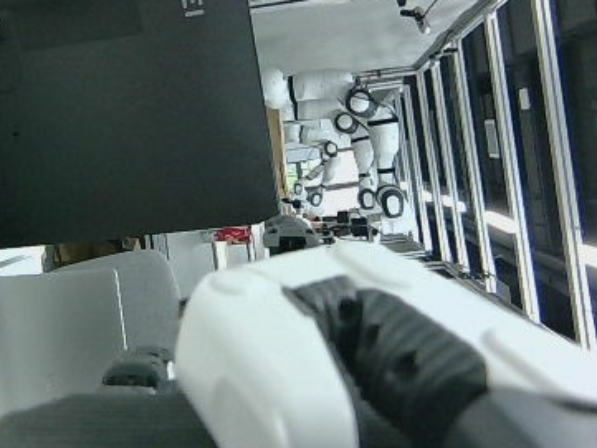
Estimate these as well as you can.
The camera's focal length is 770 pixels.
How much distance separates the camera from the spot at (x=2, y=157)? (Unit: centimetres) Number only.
73.5

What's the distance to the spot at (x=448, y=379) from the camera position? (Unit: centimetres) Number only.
9.2

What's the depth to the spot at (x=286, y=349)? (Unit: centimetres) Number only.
9.2

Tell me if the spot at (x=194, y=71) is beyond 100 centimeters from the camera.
No

